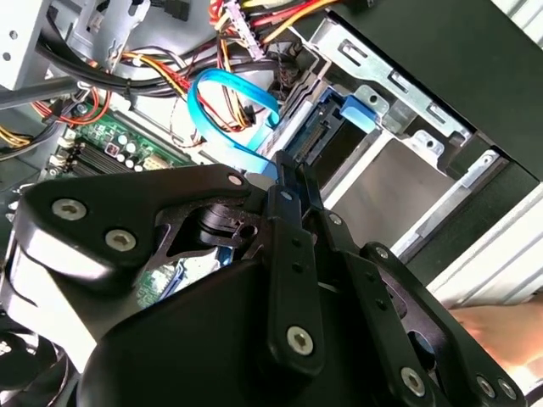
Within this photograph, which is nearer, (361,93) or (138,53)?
(361,93)

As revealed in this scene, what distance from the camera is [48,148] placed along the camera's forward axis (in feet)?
1.04

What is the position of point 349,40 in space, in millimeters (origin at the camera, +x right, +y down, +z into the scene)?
(31, -63, 130)

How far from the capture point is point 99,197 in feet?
0.25

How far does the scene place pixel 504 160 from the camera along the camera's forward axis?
149 mm

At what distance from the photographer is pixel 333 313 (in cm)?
8.5

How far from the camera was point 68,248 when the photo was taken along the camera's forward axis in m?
0.06

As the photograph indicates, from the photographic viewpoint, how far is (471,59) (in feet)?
0.42

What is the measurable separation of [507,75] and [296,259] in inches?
4.61

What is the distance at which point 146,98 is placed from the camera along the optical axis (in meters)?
0.30

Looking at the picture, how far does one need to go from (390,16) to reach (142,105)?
0.784 ft

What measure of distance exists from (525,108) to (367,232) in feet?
0.42

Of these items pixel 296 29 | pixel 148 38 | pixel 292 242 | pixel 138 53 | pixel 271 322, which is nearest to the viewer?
pixel 271 322

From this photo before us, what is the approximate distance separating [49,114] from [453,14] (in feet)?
0.90

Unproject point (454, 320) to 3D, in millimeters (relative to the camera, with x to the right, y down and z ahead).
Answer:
(56, 36, 101)

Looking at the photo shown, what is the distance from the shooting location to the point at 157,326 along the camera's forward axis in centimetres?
6.2

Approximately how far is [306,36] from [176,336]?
4.64 inches

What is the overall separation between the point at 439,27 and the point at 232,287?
0.396 ft

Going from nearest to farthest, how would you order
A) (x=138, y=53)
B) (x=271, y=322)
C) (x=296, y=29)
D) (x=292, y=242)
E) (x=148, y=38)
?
(x=271, y=322) < (x=292, y=242) < (x=296, y=29) < (x=138, y=53) < (x=148, y=38)

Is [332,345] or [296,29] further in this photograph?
[296,29]

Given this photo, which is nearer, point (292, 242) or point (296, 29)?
point (292, 242)

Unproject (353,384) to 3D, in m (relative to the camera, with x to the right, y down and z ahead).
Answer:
(0.017, 0.038, 0.069)

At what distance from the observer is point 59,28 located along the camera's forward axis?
0.884ft
